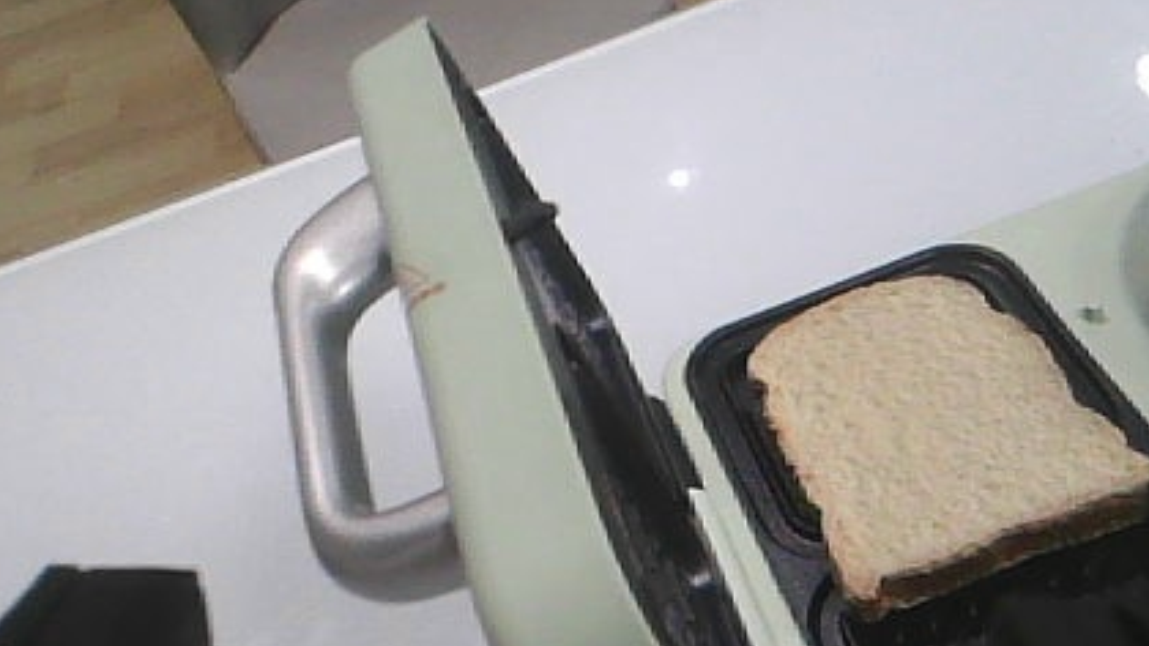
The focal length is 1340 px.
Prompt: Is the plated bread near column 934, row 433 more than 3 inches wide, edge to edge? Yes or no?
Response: Yes.

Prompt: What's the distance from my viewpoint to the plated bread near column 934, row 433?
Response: The plated bread near column 934, row 433 sits about 459 millimetres away.

